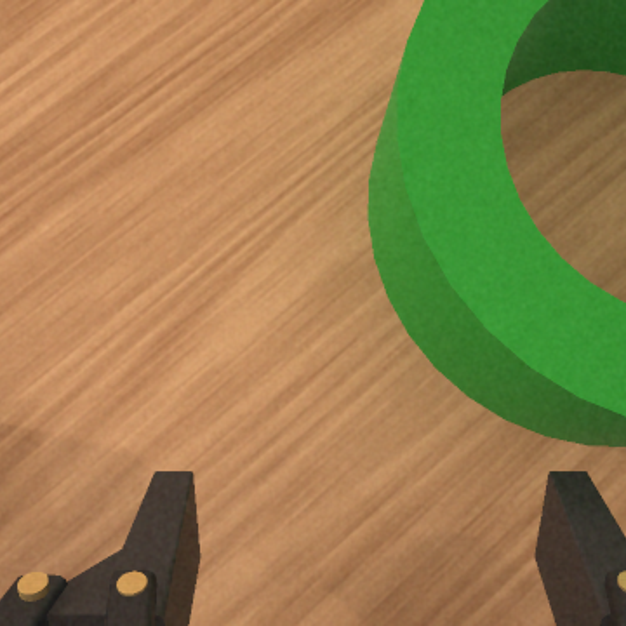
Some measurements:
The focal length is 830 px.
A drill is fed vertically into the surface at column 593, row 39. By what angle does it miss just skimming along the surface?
~0 deg
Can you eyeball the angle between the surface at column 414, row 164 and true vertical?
~90 deg
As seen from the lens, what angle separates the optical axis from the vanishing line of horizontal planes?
~78 deg
